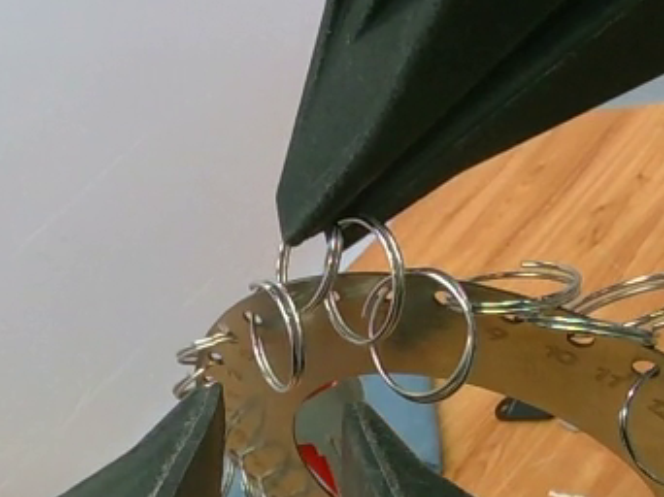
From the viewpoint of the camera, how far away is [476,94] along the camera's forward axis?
11.8 cm

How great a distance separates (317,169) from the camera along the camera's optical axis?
0.13 metres

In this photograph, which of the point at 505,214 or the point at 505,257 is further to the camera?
the point at 505,214

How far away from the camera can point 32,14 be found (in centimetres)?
67.0

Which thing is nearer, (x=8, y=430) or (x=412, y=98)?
(x=412, y=98)

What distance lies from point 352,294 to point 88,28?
63.2 centimetres

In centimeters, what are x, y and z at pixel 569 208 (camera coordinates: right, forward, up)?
(19.6, 64.4, 3.2)

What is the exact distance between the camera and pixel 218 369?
159mm

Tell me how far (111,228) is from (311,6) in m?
0.31

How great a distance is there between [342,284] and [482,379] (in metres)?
0.03

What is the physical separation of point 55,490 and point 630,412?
0.67m

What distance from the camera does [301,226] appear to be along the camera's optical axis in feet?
0.44

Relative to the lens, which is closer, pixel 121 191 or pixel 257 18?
pixel 121 191

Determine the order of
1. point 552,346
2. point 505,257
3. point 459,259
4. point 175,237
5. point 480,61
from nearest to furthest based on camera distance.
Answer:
point 480,61 < point 552,346 < point 505,257 < point 459,259 < point 175,237

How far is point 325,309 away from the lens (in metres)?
0.14

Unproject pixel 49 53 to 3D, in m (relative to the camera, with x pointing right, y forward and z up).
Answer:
(-0.253, 0.679, 0.174)

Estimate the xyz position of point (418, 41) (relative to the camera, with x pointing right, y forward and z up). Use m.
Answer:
(0.012, 0.107, 0.028)

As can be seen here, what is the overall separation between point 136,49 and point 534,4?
2.187 feet

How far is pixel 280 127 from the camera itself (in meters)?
0.79

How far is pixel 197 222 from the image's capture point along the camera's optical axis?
2.474 feet

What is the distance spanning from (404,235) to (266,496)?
2.080 feet

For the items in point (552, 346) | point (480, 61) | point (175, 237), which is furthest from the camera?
point (175, 237)

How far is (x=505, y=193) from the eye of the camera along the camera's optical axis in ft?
2.39
